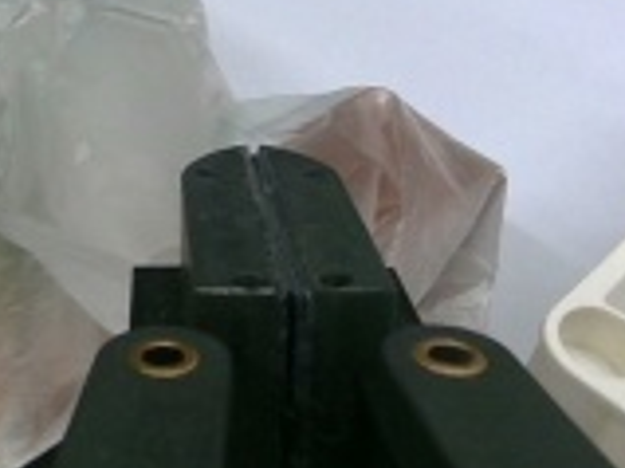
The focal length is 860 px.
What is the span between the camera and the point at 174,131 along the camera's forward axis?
13.8cm

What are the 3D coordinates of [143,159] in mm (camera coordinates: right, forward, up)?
(-27, 135, 12)

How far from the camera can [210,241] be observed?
0.088 m

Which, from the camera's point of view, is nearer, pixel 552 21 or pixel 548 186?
pixel 548 186

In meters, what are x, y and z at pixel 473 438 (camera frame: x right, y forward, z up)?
(0.011, 0.065, -0.014)

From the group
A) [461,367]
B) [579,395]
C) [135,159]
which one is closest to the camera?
[461,367]

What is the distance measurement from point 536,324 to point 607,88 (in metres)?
0.130

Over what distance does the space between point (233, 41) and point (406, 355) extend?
29.3 cm

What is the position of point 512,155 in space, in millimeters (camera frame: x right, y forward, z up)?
(70, 319, 29)

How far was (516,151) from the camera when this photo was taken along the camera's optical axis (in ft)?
1.055

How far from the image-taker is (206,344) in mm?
73

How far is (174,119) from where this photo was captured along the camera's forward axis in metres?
0.139

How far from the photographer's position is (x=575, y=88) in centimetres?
35.1

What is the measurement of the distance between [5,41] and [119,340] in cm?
8.5

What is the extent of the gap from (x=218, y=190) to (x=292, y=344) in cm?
2.7

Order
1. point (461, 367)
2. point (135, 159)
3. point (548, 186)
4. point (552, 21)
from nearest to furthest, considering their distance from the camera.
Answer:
1. point (461, 367)
2. point (135, 159)
3. point (548, 186)
4. point (552, 21)

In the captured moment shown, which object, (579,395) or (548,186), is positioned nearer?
(579,395)

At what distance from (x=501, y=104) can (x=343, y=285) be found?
0.272m

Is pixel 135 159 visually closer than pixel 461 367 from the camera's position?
No

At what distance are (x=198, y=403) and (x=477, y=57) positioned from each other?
12.37 inches

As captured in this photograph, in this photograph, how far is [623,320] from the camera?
167 mm

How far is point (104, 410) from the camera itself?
0.064m

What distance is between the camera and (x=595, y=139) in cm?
33.1
